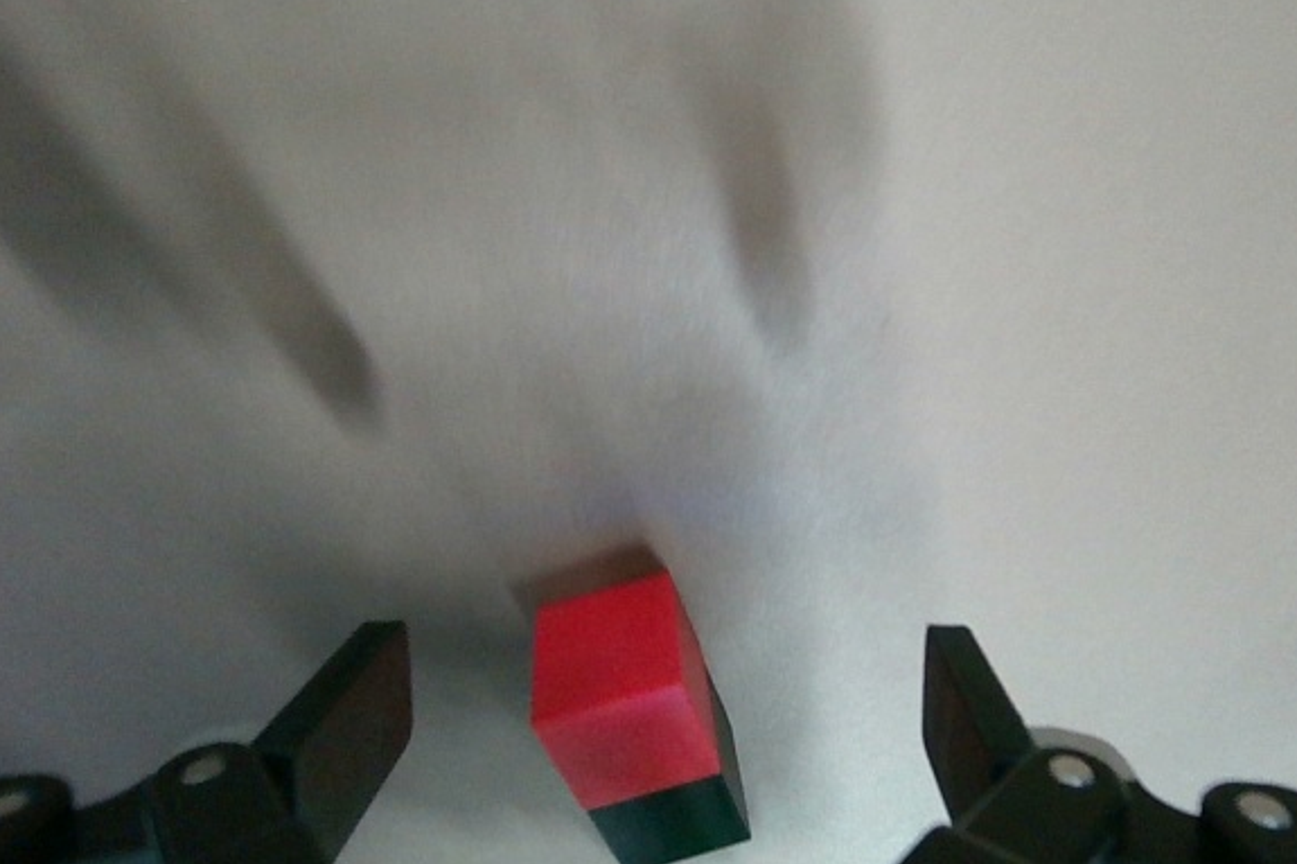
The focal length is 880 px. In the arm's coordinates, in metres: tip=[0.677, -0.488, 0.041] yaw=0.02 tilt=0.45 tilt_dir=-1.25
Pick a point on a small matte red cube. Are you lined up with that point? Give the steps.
Small matte red cube: at (623, 725)
Going straight down, the gripper lands at: (649, 513)
Error right in the picture ≈ -0.009 m
Error up in the picture ≈ -0.023 m
Picture right, in the arm's axes = (cos(yaw), sin(yaw)) = (cos(0.02), sin(0.02)) = (1.000, 0.020)
Picture up, in the arm's axes = (-sin(yaw), cos(yaw)) = (-0.020, 1.000)
Move = error right * picture right + error up * picture up = -0.009 * (1.000, 0.020) + (-0.023) * (-0.020, 1.000) = (-0.009, -0.023) m
Goal = tip + move = (0.677, -0.488) + (-0.009, -0.023) = (0.668, -0.511) m
Distance to move = sqrt((-0.009)^2 + (-0.023)^2) = 0.025 m
Lined up (within 0.02 m)? 0.025 >= 0.02, so no
